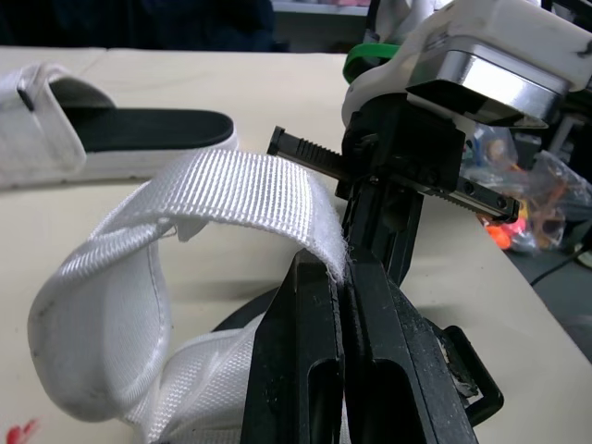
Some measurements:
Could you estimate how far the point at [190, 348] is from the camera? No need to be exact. 0.14 m
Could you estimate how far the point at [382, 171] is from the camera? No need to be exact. 0.15 m
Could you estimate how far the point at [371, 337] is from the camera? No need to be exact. 0.06 m
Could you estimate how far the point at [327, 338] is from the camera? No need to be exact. 0.06 m
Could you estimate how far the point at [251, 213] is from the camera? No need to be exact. 0.07 m
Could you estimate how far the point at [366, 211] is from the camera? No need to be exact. 0.16 m
